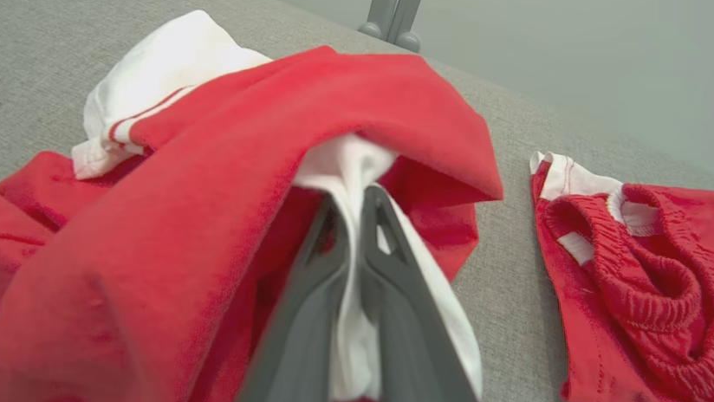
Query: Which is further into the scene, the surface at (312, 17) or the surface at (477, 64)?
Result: The surface at (477, 64), it's more distant.
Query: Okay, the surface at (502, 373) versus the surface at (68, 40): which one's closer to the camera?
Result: The surface at (502, 373) is nearer the lens.
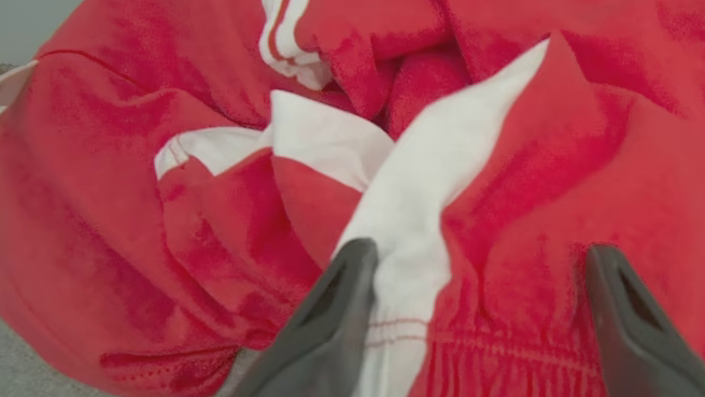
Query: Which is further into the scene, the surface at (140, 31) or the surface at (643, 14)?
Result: The surface at (140, 31), it's more distant.
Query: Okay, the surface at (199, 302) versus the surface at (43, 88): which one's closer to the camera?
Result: The surface at (199, 302) is nearer the lens.
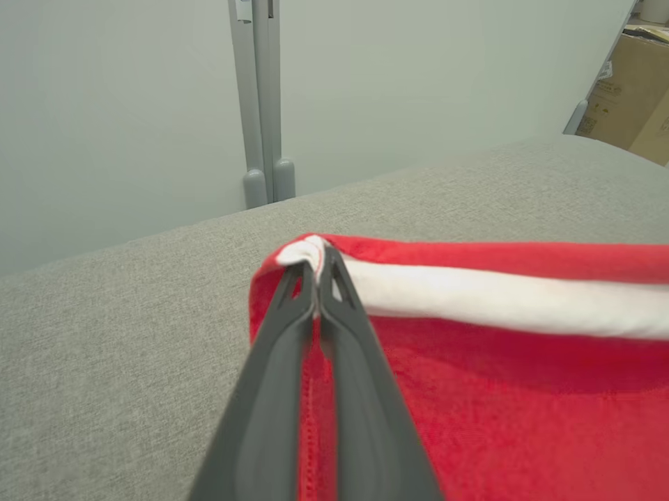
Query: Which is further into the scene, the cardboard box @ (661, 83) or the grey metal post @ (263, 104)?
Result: The cardboard box, it's more distant.
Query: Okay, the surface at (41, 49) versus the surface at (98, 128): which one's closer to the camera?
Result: The surface at (41, 49) is nearer the lens.
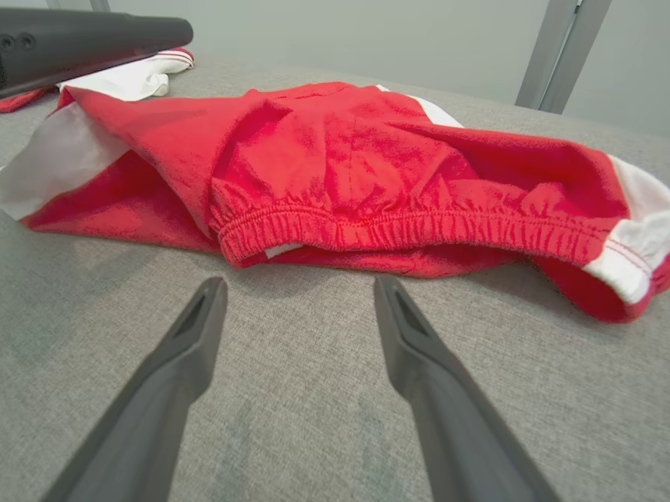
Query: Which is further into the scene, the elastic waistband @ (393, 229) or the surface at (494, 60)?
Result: The surface at (494, 60), it's more distant.
